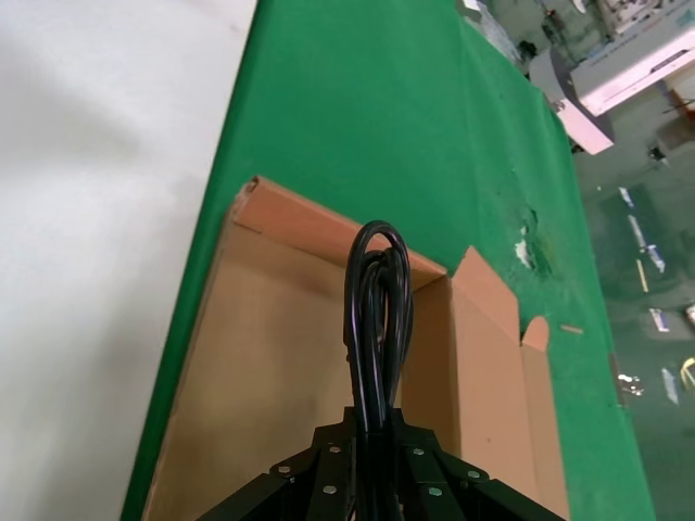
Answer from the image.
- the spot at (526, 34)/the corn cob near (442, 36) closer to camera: no corn cob in this image
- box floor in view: yes
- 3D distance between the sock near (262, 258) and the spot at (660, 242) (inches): no sock in view
